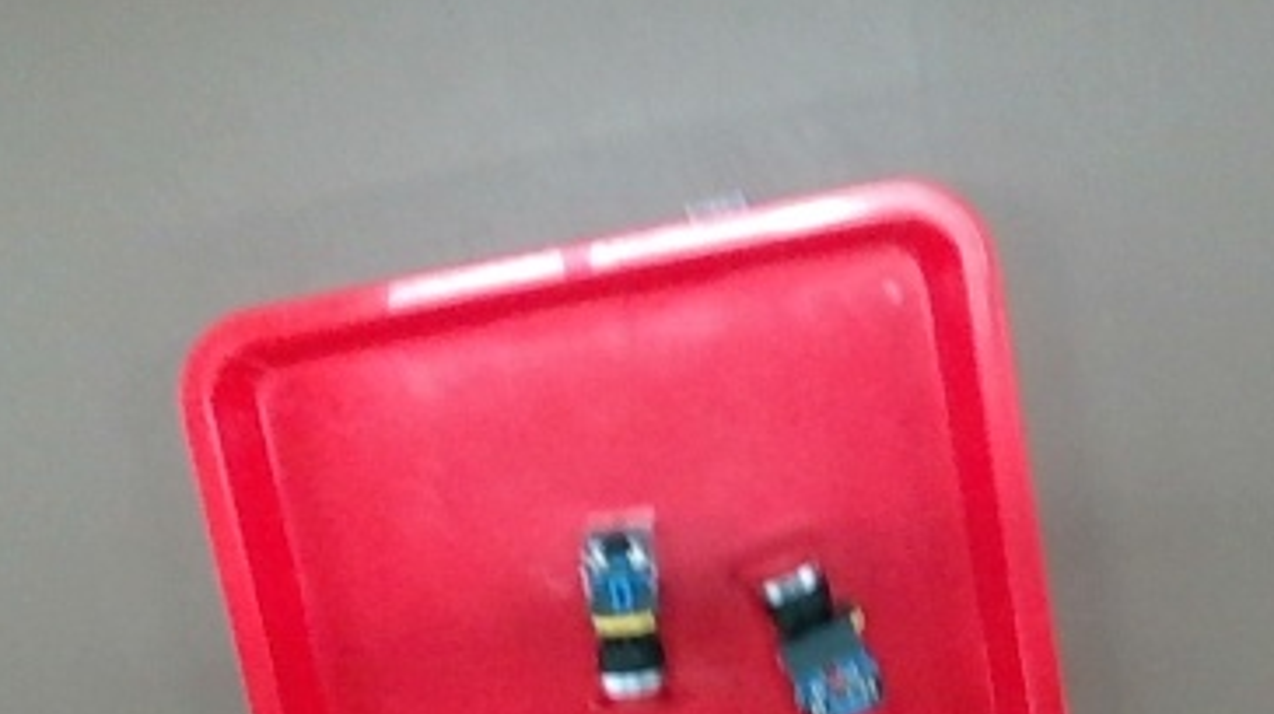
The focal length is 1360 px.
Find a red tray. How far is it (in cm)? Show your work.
Pixel: (778, 376)
Opposite edges: (235, 638), (1028, 481)
Apparent span = √((1028 − 235)² + (638 − 481)²) = 808 px
Actual span ≈ 33.6 cm
Depth = focal length × actual span ÷ apparent span = 1360 × 33.6 ÷ 808 = 56.6 cm
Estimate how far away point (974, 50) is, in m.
0.55
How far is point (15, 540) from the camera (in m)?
0.60
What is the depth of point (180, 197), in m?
0.57
